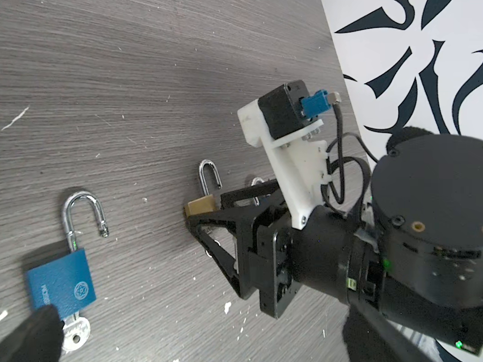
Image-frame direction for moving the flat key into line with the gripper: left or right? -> right
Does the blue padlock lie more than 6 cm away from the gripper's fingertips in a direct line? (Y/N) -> Y
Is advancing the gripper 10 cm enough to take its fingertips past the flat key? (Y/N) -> Y
